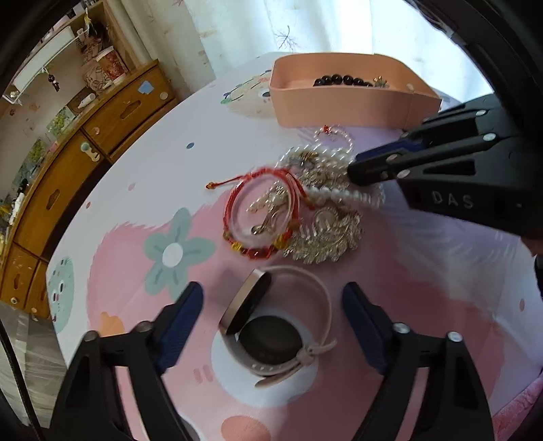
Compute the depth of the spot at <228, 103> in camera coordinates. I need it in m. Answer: ~0.253 m
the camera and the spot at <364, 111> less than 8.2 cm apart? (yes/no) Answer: no
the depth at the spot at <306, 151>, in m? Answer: ~0.157 m
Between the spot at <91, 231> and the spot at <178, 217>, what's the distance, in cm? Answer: ~15.9 cm
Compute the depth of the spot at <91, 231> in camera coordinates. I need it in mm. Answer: ~201 mm
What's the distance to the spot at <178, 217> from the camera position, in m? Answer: ~0.174 m
